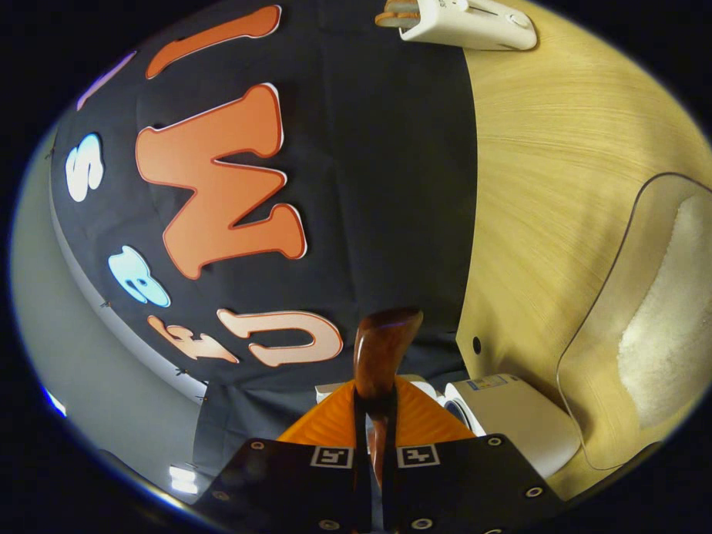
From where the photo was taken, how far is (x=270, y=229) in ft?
1.442

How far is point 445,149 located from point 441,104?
10.7cm

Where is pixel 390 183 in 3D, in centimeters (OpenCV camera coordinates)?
(6.2, -17.5, 43.1)

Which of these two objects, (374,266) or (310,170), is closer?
(310,170)

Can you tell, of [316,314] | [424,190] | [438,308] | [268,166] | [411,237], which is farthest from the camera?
[438,308]

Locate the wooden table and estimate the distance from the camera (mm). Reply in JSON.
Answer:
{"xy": [555, 180], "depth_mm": 255}

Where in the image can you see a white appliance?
(466,18)

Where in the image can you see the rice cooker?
[508, 411]

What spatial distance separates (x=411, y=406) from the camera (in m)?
0.098

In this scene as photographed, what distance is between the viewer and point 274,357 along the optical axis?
0.697 meters

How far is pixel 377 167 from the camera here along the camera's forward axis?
409mm

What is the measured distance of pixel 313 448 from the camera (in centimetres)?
6.3

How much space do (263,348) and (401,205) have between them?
58.9cm

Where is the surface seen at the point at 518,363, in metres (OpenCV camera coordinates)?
(0.359, 0.245, 0.425)

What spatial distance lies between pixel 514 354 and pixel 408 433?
20.41 inches

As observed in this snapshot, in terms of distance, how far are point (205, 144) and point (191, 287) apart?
0.376 metres

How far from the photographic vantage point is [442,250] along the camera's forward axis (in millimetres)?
545

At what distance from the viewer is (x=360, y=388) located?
0.107m

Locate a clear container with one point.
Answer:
[655, 310]

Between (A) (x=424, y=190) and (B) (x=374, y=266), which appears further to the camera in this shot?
(B) (x=374, y=266)

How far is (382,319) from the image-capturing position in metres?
0.099
